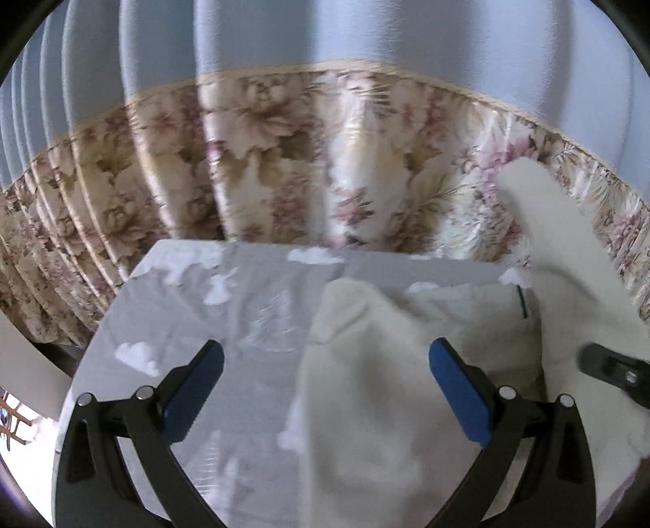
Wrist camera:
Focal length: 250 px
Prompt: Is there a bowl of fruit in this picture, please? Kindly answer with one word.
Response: No

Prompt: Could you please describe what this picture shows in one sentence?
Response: A cream-coloured piece of fabric lies on a grey surface printed with white shapes, with two dark gripper fingers with blue pads in front and a light blue and floral curtain behind.

Prompt: Estimate the distance that separates pixel (261, 347) and the cloud-print sheet at (244, 308). (in millimeters) Roughly is fine. Reply in plain English.
Response: Straight line: 56 millimetres.

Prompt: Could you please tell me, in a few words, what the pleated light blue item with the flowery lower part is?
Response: A curtain

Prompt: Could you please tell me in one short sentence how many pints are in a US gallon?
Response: There are eight pints in a US gallon.

